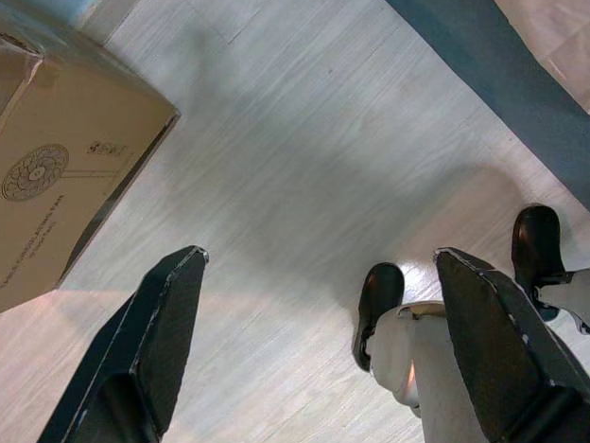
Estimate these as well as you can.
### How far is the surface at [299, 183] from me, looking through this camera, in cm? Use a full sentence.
The surface at [299, 183] is at a depth of 65.8 cm.

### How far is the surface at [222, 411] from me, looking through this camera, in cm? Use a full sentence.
The surface at [222, 411] is at a depth of 69.6 cm.

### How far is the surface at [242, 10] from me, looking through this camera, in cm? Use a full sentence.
The surface at [242, 10] is at a depth of 63.6 cm.

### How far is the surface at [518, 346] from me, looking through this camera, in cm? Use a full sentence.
The surface at [518, 346] is at a depth of 7.2 cm.

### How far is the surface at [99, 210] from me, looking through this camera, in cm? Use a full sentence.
The surface at [99, 210] is at a depth of 63.6 cm.

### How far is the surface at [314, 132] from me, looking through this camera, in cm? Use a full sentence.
The surface at [314, 132] is at a depth of 64.7 cm.

